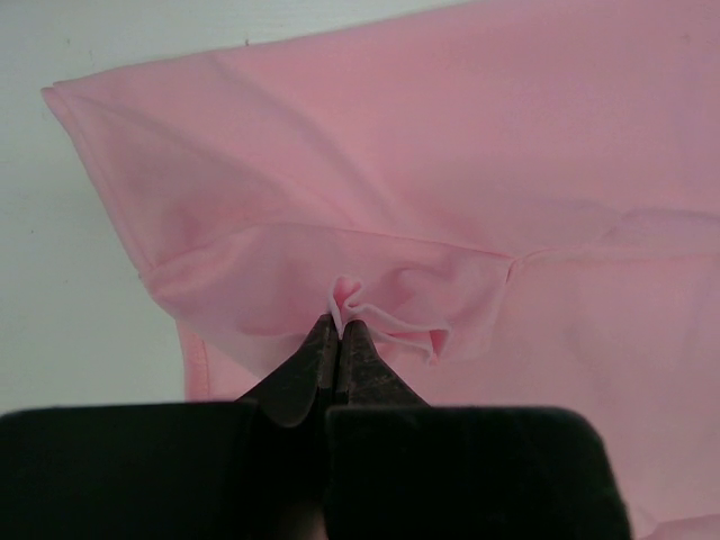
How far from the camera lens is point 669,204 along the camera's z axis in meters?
0.211

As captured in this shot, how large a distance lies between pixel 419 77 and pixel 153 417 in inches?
8.25

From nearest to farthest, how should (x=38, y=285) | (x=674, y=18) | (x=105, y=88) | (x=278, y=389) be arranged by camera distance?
(x=278, y=389) < (x=674, y=18) < (x=105, y=88) < (x=38, y=285)

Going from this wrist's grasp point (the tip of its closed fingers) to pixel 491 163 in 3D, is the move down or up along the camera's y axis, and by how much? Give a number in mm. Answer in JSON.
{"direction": "up", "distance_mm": 71}

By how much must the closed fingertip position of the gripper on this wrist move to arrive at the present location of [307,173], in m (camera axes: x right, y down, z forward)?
(-0.022, -0.068, 0.072)

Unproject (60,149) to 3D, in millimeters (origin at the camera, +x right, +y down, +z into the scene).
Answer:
(-160, -67, 230)

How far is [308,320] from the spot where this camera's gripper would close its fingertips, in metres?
0.083

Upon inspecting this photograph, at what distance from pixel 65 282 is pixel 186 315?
7.8 cm

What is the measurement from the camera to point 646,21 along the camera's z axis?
198mm

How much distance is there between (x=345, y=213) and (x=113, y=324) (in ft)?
0.479

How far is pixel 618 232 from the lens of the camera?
0.216 metres

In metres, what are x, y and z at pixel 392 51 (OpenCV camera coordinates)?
(0.014, -0.107, 0.208)

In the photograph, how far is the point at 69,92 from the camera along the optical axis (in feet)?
0.729

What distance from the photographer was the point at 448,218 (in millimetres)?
223

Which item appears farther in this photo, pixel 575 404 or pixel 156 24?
pixel 575 404

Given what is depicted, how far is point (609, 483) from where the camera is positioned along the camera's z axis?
3.1 cm

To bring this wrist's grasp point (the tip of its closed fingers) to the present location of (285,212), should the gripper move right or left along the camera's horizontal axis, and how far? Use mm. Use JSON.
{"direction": "left", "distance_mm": 34}

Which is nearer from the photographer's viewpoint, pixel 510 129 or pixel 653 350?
pixel 510 129

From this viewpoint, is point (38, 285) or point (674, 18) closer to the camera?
point (674, 18)

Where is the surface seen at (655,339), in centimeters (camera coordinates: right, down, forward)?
(15.3, 3.3, 22.8)

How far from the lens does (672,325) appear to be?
22.6 cm

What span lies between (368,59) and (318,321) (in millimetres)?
140

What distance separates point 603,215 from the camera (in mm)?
215

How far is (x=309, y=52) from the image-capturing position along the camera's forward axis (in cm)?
21.1

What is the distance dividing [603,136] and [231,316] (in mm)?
203

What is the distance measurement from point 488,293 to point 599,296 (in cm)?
5.8

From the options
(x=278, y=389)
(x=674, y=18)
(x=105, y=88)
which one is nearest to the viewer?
(x=278, y=389)
